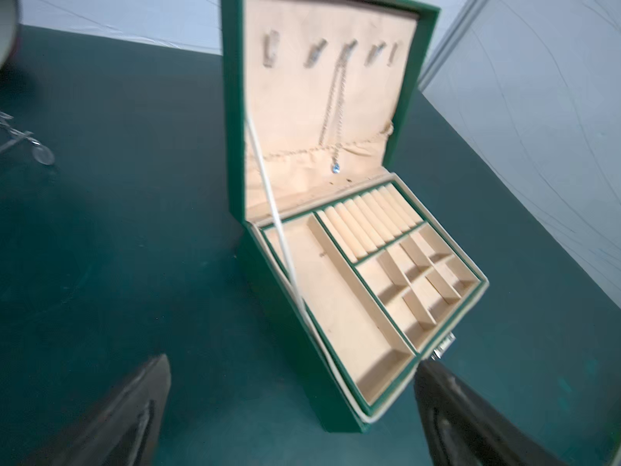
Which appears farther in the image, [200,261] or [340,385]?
[200,261]

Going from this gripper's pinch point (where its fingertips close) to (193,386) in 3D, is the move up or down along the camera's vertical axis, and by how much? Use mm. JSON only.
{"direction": "down", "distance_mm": 64}

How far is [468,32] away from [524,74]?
0.19 m

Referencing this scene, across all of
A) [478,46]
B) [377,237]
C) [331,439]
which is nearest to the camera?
[331,439]

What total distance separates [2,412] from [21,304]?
6.6 cm

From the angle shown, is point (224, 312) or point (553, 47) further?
point (553, 47)

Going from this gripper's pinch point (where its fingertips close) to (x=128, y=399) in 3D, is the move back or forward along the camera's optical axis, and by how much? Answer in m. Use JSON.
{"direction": "back", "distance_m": 0.023}

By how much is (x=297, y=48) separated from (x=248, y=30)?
0.04 meters

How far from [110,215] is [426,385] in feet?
0.93

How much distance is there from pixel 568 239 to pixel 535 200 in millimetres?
98

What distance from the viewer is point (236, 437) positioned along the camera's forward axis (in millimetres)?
196

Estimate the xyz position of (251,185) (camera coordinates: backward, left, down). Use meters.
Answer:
(-0.214, 0.050, -0.038)

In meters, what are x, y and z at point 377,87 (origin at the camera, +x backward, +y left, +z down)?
(-0.263, -0.066, -0.136)

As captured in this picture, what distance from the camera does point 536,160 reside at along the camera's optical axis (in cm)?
61.7

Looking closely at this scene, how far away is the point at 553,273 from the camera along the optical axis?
0.49 meters

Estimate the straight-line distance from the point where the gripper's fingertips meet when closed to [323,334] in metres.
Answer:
0.11

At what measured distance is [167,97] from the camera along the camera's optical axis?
354 millimetres

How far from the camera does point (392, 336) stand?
9.08 inches

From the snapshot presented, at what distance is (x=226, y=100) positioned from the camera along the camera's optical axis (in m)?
0.18

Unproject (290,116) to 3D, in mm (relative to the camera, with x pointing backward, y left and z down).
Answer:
(-220, 17, -94)

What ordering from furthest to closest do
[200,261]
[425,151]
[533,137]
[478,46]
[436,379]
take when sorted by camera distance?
[478,46] > [533,137] > [425,151] > [200,261] > [436,379]

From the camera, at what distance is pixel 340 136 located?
0.27 metres

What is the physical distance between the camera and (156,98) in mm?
345

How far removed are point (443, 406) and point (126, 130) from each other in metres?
0.38

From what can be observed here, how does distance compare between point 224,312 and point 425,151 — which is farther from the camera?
point 425,151

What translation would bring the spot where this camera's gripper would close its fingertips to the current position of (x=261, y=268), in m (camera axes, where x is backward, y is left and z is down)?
(-0.133, 0.038, -0.018)

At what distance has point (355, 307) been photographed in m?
0.24
